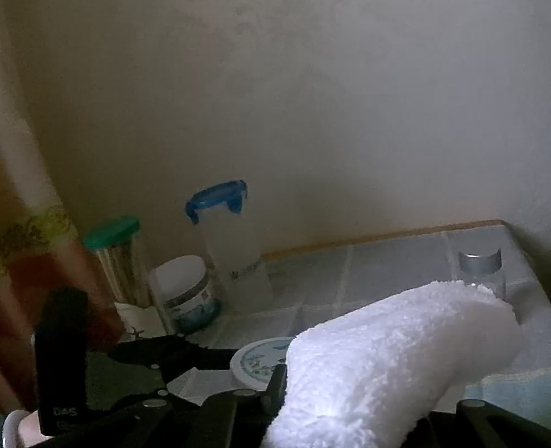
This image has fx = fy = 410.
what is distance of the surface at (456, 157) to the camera It's about 56.7 centimeters away.
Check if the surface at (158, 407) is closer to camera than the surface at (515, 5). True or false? True.
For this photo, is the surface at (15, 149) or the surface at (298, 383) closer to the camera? It's the surface at (298, 383).
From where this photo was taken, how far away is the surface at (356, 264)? Depth: 57.9 centimeters.
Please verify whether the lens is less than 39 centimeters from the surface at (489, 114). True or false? False.
